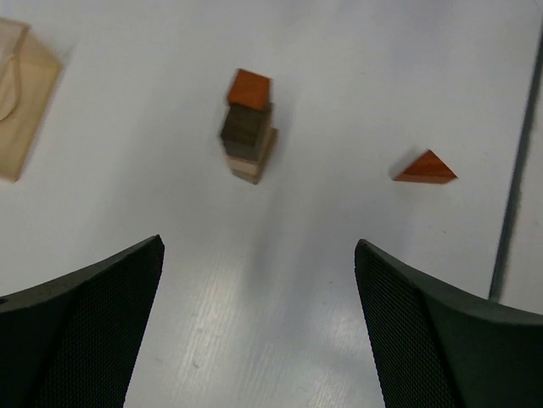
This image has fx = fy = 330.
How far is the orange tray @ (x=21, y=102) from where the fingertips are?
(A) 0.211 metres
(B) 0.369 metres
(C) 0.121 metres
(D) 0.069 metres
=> (B)
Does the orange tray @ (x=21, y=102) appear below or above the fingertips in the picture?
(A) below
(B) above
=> (B)
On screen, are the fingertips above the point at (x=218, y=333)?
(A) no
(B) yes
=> (B)
